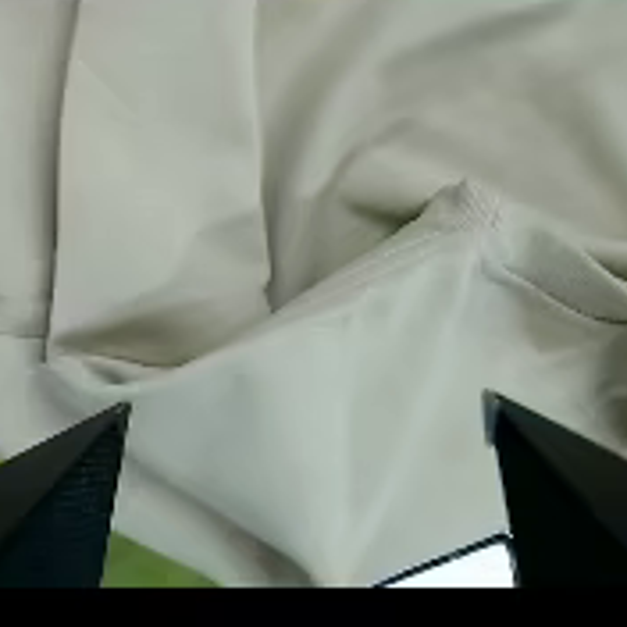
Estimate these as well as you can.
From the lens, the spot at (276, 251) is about 32.7 cm away.
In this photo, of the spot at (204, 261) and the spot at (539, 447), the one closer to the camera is the spot at (539, 447).
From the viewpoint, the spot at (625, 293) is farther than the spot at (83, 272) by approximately 7.0 cm.
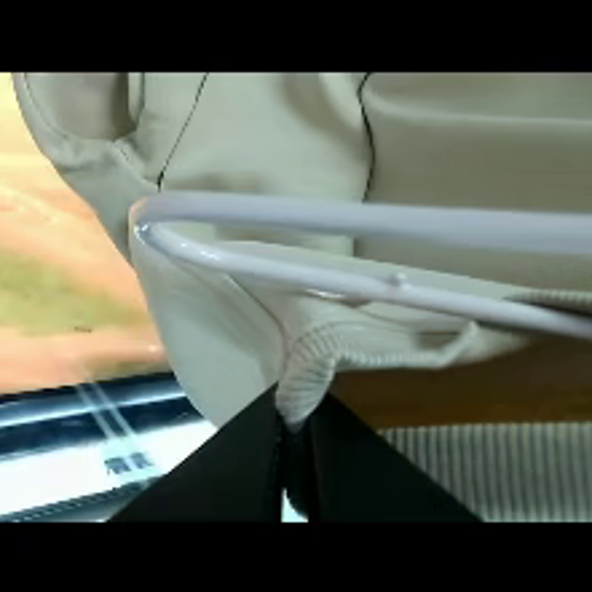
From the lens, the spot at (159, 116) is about 26.3 cm away.
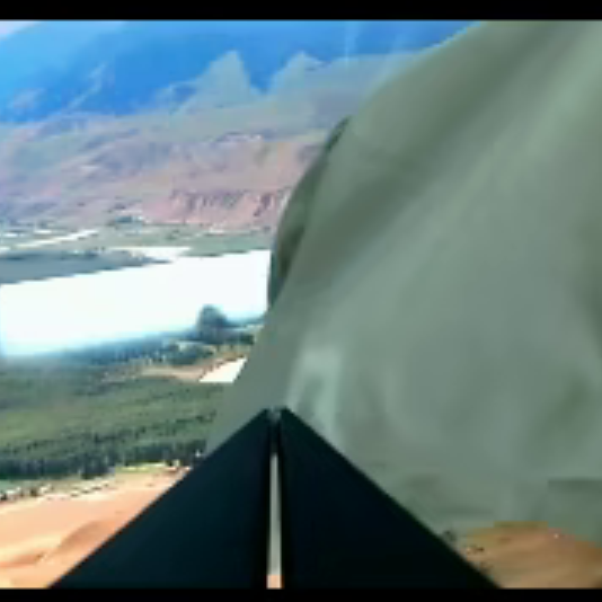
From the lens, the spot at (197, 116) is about 73.3 cm away.
